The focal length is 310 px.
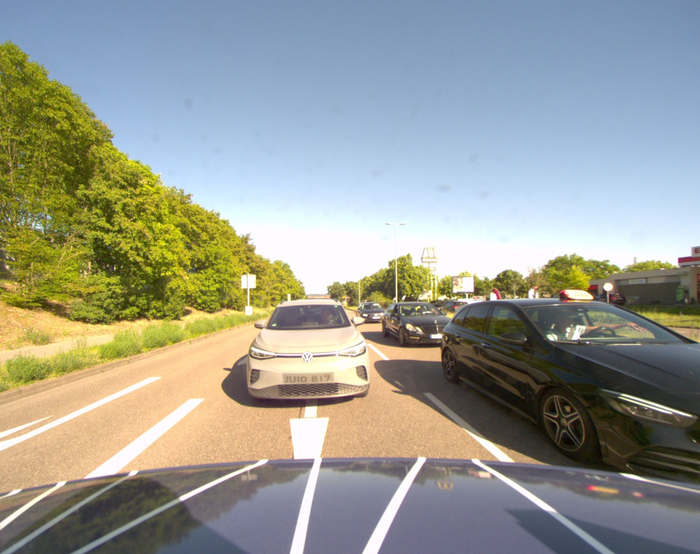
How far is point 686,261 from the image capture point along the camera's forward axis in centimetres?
3916

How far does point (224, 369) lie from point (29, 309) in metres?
11.5

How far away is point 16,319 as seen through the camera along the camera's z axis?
10.6 meters

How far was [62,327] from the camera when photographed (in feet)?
38.4

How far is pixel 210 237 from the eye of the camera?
30473 millimetres

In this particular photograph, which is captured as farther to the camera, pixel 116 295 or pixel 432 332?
pixel 116 295

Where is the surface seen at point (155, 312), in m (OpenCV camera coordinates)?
(-12.30, 2.19, 17.97)

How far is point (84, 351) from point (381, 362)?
896cm

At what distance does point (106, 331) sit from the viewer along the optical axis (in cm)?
1320

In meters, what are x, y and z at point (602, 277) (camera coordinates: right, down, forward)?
(50.32, 0.54, 68.17)

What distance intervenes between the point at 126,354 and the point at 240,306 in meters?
31.7

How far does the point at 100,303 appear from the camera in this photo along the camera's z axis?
13.2m

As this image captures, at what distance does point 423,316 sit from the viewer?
1219cm

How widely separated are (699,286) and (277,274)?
231 ft

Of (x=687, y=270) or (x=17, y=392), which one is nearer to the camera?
(x=17, y=392)

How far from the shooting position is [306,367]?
157 inches

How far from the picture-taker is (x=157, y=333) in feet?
34.0

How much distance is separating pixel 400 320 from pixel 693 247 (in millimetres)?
36966

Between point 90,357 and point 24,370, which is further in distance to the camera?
point 90,357

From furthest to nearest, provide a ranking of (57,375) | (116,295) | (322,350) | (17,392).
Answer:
(116,295), (57,375), (17,392), (322,350)

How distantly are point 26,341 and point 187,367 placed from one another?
21.7ft

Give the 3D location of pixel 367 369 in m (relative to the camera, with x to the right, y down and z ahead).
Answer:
(0.22, 1.35, 4.41)

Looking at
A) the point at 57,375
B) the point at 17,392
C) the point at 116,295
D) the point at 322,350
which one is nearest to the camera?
the point at 322,350
